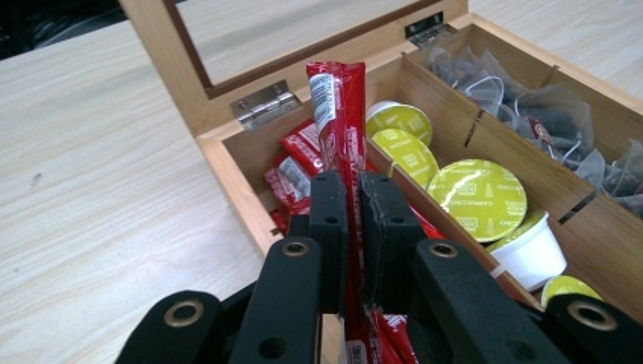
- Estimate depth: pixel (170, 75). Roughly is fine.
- 17 cm
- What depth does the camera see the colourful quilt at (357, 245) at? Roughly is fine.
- colourful quilt not found
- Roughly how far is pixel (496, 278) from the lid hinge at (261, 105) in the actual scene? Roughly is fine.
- 16 cm
